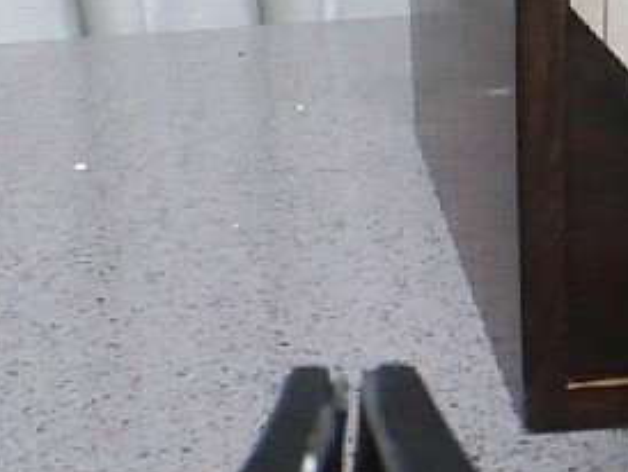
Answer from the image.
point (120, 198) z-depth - 49.5 centimeters
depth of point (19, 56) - 73.8 centimeters
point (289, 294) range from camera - 39.8 centimeters
